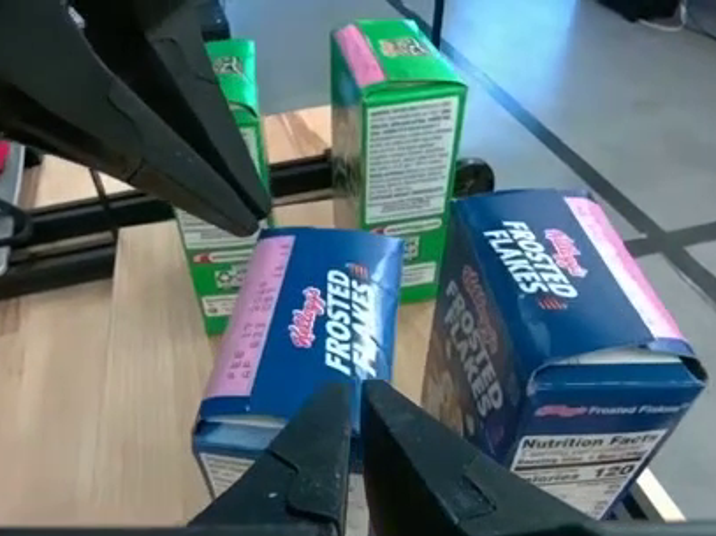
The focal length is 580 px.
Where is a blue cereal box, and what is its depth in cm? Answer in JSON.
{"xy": [565, 380], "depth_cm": 12.6}
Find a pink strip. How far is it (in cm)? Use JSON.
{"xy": [248, 327], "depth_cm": 13.5}
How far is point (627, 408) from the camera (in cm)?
13.1
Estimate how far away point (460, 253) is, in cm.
17.2
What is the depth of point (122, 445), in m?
0.26
